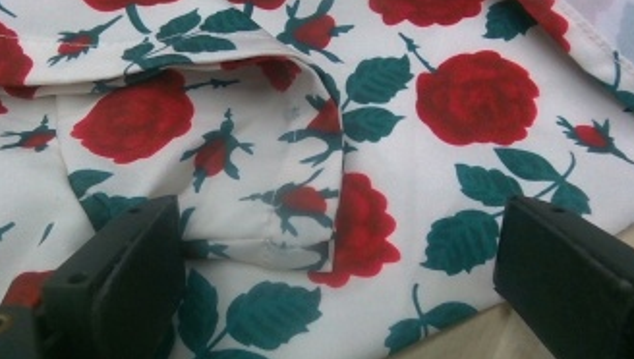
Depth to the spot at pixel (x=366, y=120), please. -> The camera is separated from the spot at pixel (x=366, y=120) by 125 mm.
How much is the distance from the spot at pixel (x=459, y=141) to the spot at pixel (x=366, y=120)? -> Measured point to point, the spot at pixel (x=459, y=141) and the spot at pixel (x=366, y=120) are 27 mm apart.
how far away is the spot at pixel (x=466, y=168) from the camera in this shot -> The estimated depth of the spot at pixel (x=466, y=168) from the camera is 118 mm.
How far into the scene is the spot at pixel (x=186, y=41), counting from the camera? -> Measured from the camera, the spot at pixel (x=186, y=41) is 116 mm away.
